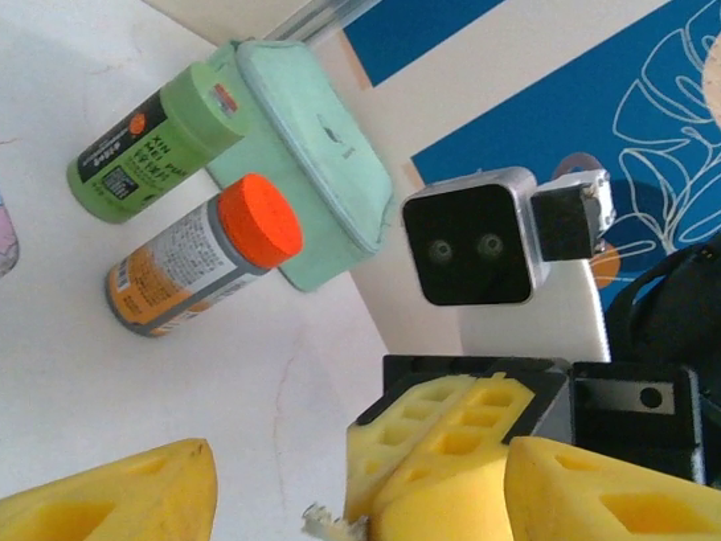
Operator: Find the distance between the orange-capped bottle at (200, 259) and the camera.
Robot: 27.5 centimeters.
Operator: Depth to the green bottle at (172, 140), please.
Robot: 29.2 centimeters.
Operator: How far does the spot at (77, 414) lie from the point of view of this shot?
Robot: 24.9 centimeters.
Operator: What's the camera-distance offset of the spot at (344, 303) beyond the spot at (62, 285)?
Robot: 32.9 centimeters.
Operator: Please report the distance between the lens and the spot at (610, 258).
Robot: 62.8 centimeters.
